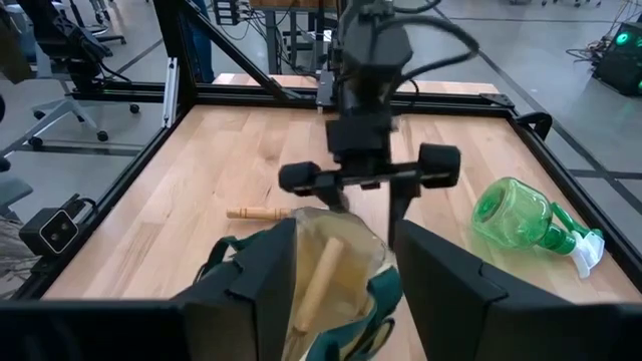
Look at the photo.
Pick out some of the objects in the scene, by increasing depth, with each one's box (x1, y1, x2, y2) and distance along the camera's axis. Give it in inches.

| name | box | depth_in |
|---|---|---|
| black camera device | [19, 194, 88, 257] | 15.4 |
| green spray bottle | [472, 177, 604, 278] | 16.0 |
| wooden rolling pin | [227, 208, 293, 221] | 18.2 |
| office chair | [0, 0, 112, 156] | 26.0 |

